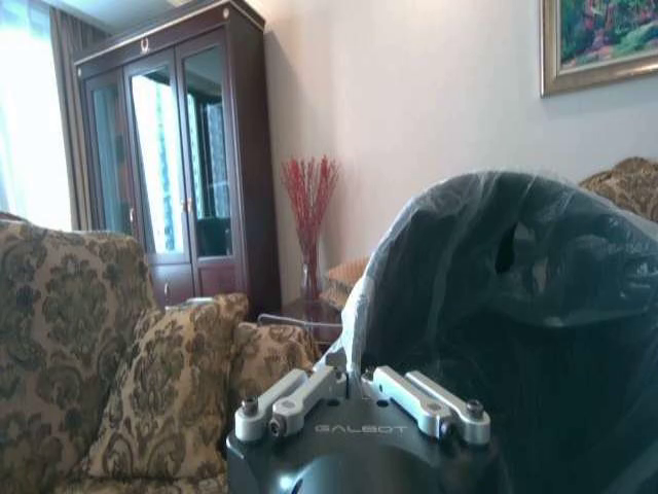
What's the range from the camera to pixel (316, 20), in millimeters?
2383 mm, roughly.
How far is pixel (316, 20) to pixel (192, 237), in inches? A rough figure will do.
The distance is about 57 in.
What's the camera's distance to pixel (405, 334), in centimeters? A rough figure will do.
Looks like 25 cm.
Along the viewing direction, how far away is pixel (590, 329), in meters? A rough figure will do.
Roughly 0.24 m from the viewpoint.
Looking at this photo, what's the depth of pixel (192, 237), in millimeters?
About 2386 mm.
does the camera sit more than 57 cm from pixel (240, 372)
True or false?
True
